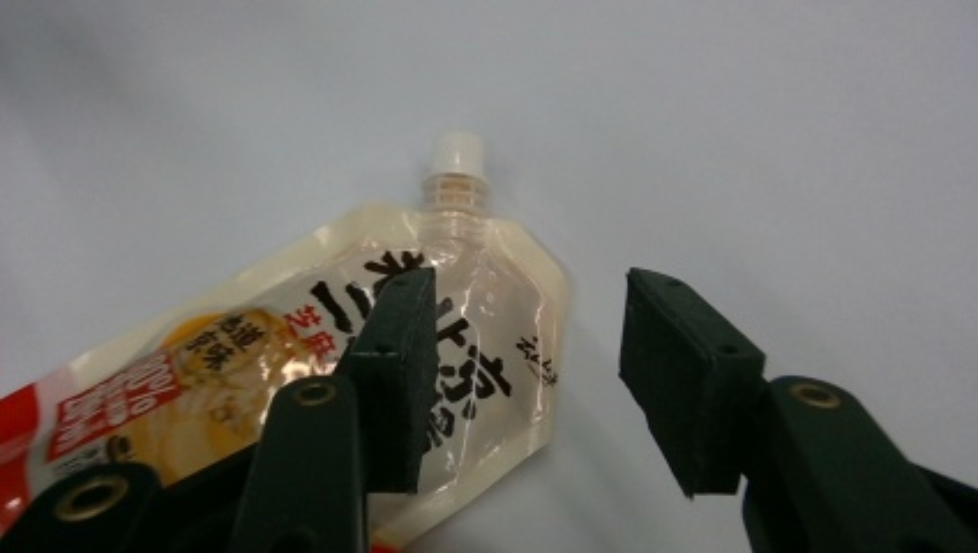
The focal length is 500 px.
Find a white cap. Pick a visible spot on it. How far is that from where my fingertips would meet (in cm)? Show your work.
Where the fingertips would meet: at (527, 305), depth ≈ 11.2 cm
White cap: at (455, 153), depth ≈ 16.2 cm
Forward = object depth - fingertip depth = 16.2 - 11.2 = 5.0 cm
Right of the fingertips ≈ -1.9 cm
Down from the fingertips ≈ -4.6 cm
Straight-line distance = sqrt(forward^2 + right^2 + down^2) = sqrt(5.0^2 + (-1.9)^2 + (-4.6)^2) = 7.1 cm
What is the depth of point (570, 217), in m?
0.177
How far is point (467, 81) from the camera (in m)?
0.204
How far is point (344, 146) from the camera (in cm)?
18.7
